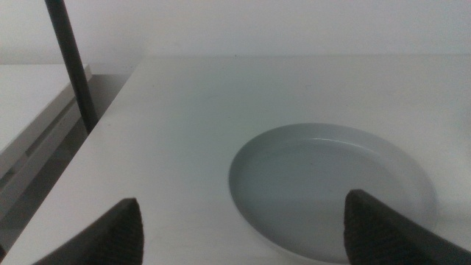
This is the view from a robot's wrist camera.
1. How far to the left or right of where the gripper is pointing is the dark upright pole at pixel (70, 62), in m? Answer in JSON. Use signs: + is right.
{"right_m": -0.201}
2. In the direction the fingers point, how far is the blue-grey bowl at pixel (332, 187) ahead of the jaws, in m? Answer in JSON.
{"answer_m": 0.179}
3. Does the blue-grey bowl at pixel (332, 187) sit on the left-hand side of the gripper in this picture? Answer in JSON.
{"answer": false}
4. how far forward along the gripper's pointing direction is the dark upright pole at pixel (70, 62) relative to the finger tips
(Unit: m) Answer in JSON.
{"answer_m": 0.308}
